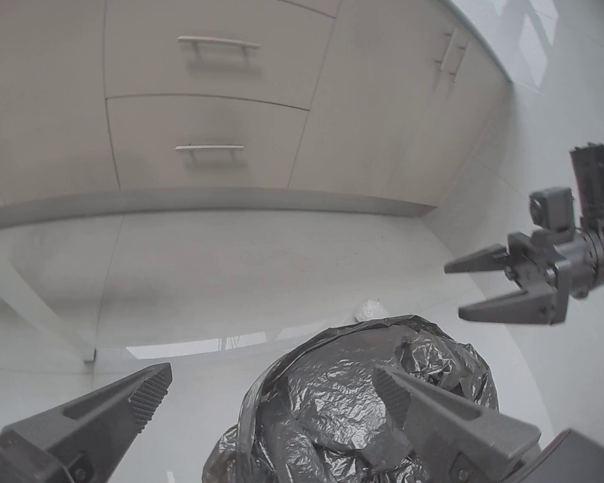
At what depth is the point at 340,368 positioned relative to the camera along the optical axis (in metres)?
0.125

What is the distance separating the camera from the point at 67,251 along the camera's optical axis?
0.349 m

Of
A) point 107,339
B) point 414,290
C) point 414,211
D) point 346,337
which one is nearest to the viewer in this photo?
point 346,337

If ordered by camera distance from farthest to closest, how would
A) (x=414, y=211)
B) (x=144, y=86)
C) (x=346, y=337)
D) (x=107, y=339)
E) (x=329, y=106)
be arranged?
(x=414, y=211) > (x=329, y=106) > (x=144, y=86) > (x=107, y=339) > (x=346, y=337)

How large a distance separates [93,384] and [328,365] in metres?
0.401

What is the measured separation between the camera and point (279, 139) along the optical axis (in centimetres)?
51.3

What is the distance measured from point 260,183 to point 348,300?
388 mm

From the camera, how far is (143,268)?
404 mm

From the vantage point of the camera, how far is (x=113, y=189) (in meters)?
0.405

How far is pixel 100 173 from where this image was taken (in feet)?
1.192

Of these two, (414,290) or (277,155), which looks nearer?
(277,155)

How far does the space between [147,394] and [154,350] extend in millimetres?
340

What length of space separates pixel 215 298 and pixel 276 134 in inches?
16.09

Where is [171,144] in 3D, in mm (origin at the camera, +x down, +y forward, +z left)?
(-226, 411, 284)

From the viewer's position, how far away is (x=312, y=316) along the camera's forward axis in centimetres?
46.6

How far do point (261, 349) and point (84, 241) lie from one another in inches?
20.83

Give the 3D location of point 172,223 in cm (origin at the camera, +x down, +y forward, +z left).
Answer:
(-5.8, 53.6, 35.7)

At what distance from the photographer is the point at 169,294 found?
38.7 centimetres

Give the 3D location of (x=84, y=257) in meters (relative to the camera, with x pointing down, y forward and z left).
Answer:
(0.026, 0.359, 0.519)

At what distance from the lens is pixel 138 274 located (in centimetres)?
39.0

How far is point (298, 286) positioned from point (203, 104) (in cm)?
46.2

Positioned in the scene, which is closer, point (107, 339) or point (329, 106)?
point (107, 339)

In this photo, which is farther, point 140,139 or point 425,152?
point 425,152
